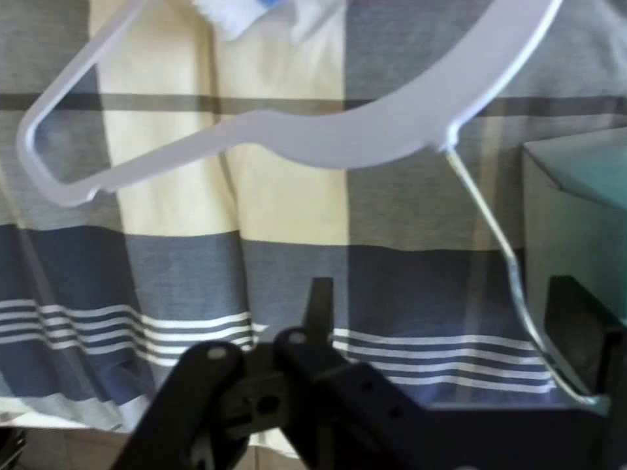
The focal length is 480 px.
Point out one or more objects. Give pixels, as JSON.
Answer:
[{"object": "hanger", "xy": [324, 141]}]

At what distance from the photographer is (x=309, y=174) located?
0.882 ft

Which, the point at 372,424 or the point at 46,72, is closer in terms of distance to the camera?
the point at 372,424

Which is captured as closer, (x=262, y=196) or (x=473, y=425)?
(x=473, y=425)

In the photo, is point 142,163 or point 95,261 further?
point 95,261

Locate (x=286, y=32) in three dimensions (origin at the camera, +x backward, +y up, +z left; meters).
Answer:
(-0.241, 0.101, 0.013)

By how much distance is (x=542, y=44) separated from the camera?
21.8 centimetres

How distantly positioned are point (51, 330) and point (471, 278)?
11.83 inches

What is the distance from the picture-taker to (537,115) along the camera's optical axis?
0.230 m

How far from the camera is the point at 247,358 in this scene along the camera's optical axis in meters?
0.120

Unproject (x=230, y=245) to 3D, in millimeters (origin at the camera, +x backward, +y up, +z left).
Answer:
(-308, -7, 52)

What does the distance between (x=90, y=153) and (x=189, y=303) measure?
0.109m

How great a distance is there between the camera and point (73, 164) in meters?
0.300

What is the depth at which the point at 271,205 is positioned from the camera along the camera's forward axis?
0.282m

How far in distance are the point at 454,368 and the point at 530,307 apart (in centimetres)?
6.5

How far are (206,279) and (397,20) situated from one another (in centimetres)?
19.2

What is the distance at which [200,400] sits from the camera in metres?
0.096

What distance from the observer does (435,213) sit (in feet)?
0.847
